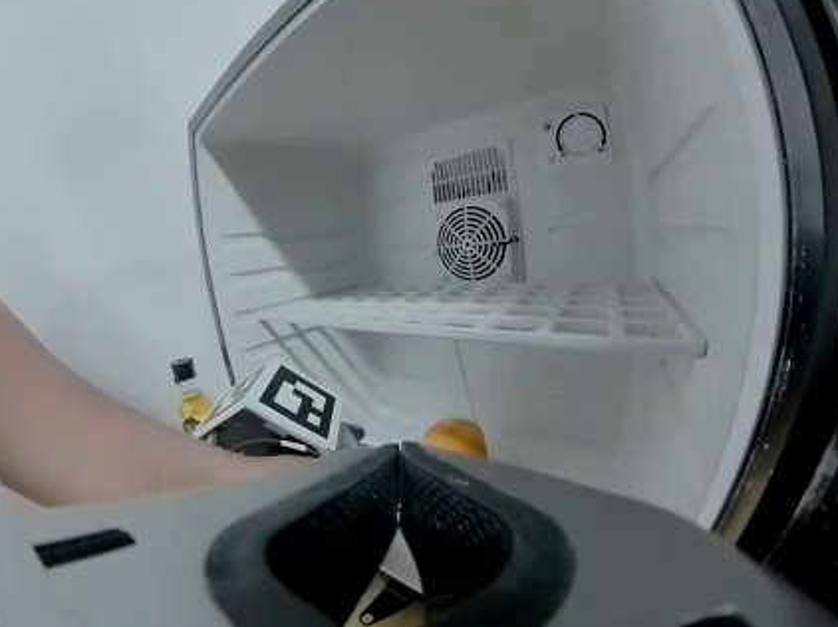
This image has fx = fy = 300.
1. I need the width of the fan grille. Report lengths in cm.
7.6
